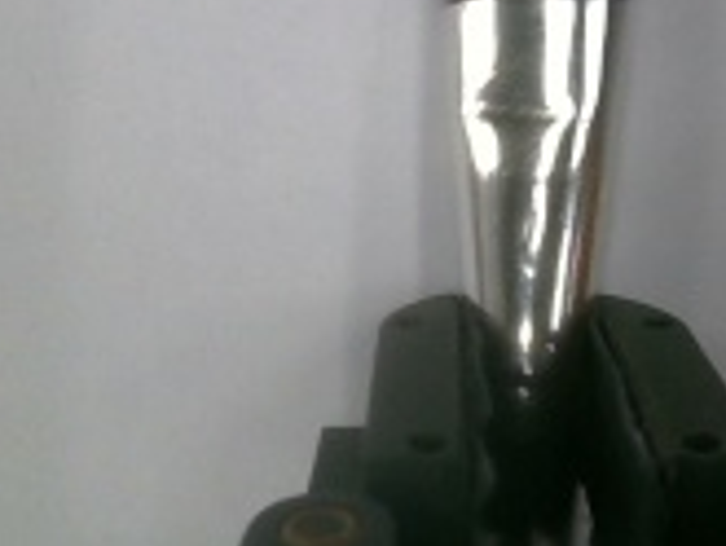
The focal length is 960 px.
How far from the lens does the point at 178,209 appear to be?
10.8 cm

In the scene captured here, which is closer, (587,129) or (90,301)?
(587,129)

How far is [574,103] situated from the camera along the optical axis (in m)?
0.09

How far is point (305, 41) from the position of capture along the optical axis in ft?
0.35

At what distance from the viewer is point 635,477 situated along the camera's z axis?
0.07m

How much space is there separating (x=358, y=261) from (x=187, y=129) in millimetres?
24

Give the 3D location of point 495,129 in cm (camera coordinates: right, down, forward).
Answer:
(1.2, -1.3, 8.8)

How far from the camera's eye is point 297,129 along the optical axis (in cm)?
10.7

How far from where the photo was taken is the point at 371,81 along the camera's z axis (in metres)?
0.11

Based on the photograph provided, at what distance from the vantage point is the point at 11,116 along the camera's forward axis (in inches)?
4.27

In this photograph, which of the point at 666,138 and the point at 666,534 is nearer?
the point at 666,534

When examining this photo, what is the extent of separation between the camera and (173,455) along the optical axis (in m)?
0.11

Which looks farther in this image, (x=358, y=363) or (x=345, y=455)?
(x=358, y=363)

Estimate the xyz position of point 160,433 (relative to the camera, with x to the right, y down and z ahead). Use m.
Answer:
(-0.023, 0.018, 0.109)

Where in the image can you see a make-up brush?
(525,204)

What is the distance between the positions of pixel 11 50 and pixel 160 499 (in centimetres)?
5.2

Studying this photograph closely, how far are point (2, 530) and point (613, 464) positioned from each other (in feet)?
0.23
